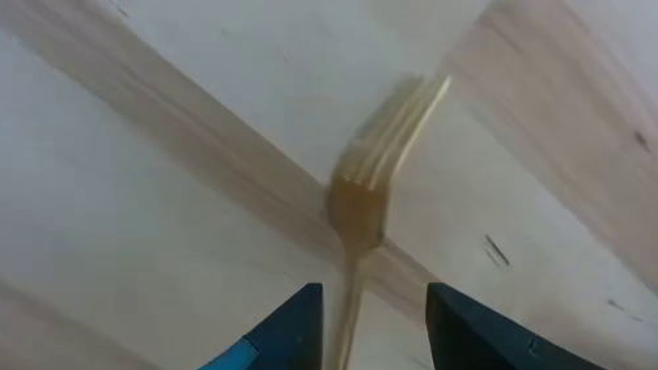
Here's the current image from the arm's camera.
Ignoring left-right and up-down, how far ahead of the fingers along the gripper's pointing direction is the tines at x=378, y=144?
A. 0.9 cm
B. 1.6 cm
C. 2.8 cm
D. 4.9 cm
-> C. 2.8 cm
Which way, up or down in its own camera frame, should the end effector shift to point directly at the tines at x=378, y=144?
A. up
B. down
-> A. up
